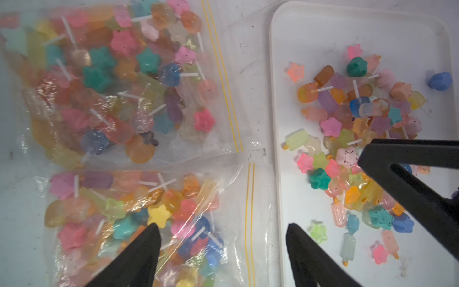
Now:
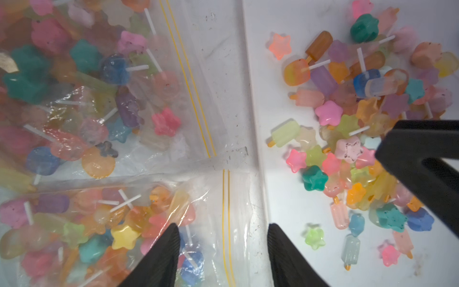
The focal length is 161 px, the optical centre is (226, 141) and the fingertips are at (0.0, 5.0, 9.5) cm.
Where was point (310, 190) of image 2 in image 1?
[316, 188]
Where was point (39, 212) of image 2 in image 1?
[83, 187]
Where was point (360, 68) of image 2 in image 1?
[355, 95]
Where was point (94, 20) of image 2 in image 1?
[158, 35]
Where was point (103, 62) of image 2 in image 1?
[163, 66]
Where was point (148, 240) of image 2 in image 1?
[177, 221]
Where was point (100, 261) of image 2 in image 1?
[133, 237]
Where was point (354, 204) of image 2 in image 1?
[350, 205]
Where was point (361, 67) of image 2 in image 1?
[355, 94]
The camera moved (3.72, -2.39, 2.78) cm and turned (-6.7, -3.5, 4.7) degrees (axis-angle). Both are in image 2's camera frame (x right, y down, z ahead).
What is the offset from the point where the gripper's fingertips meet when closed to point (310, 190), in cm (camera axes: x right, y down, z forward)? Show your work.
Same point in image 1: (316, 188)
Lens distortion: small
Without the rotation = (316, 188) rotated by (6.7, 3.5, -4.7) degrees = (330, 162)
Disparity in y = 162 − 190 = -28 px
Pixels from centre = 162 − 141 = 21 px
Depth = (focal length × move down − pixels from centre × move ahead) / disparity = (161 × (-2.39) − 21 × 2.78) / (-28) = (-384.79 − 58.38) / (-28) = -443.17 / (-28) = 15.8 cm
Right of the camera ≈ 8.3 cm
Down from the camera ≈ 4.5 cm
From the fingertips = (right, down, depth) − fingertips = (8.3, 4.5, 15.8) − (0.0, 5.0, 9.5) = (8.3, -0.5, 6.3) cm
Is that point where the fingertips would close? no
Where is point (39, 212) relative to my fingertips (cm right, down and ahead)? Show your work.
Same point in image 1: (83, 187)
Lens distortion: small
Without the rotation = (83, 187) rotated by (6.7, 3.5, -4.7) degrees = (107, 176)
Disparity in x = 107 − 39 = 68 px
Pixels from centre = 107 − 226 = -119 px
Depth = (focal length × move right − pixels from centre × move ahead) / disparity = (161 × 3.72 − (-119) × 2.78) / 68 = (598.92 − (-330.82)) / 68 = 929.74 / 68 = 13.7 cm
Right of the camera ≈ -16.0 cm
Down from the camera ≈ 5.7 cm
From the fingertips = (right, down, depth) − fingertips = (-16.0, 5.7, 13.7) − (0.0, 5.0, 9.5) = (-16.0, 0.7, 4.2) cm
Is that point where the fingertips would close? no
